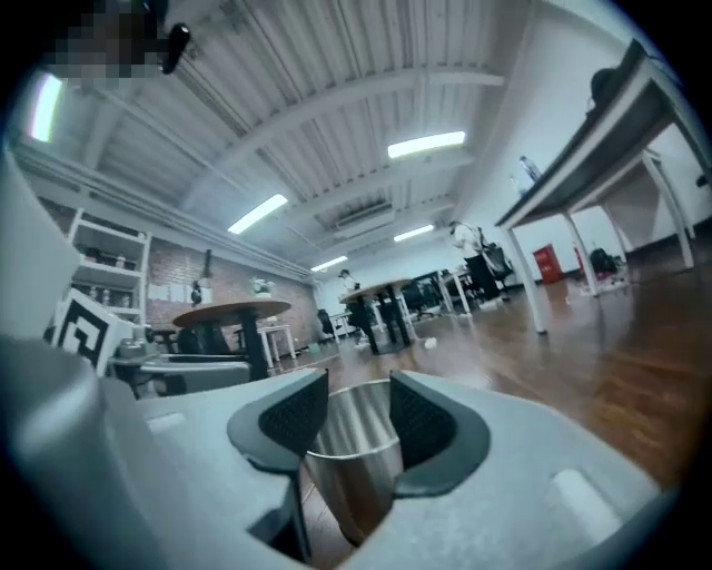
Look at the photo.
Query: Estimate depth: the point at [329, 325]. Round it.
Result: The depth is 527 centimeters.
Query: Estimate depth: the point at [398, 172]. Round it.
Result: The depth is 280 centimeters.
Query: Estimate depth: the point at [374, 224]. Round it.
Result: The depth is 412 centimeters.
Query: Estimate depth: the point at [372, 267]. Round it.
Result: The depth is 530 centimeters.
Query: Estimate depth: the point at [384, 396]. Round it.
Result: The depth is 29 centimeters.
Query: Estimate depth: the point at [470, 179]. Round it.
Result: The depth is 308 centimeters.
